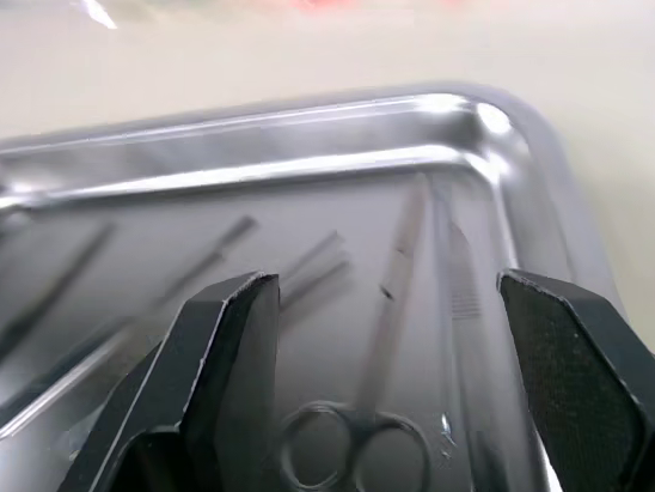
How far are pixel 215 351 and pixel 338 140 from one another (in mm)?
133

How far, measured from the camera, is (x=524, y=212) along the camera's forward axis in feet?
0.486

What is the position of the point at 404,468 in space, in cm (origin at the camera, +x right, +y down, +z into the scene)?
(1.9, 5.5, 11.3)

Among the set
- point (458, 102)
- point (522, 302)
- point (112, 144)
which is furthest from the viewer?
point (112, 144)

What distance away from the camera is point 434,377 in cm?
12.7

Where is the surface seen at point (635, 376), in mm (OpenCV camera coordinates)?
(40, 17, 59)

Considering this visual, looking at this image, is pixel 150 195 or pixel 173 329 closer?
pixel 173 329

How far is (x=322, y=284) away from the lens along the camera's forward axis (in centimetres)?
15.7

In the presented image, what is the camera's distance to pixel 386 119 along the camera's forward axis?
0.175 meters

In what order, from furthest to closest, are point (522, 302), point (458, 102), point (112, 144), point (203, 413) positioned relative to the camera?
point (112, 144), point (458, 102), point (522, 302), point (203, 413)

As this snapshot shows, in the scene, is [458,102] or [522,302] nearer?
[522,302]

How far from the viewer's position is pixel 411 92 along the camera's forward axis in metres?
0.170

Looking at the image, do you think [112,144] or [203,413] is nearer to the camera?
[203,413]

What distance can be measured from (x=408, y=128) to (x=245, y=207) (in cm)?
7.1

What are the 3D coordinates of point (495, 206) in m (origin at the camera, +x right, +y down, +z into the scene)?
(0.058, -0.014, 0.161)

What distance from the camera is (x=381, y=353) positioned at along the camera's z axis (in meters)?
0.134

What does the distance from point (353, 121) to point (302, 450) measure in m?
0.116

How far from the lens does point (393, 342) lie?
0.136m

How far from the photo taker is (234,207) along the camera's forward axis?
0.193m

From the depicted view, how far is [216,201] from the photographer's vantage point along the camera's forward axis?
0.647 ft

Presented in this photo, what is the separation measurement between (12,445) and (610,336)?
16.7cm

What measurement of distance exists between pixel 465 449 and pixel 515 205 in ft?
0.264

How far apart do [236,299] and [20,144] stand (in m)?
0.190
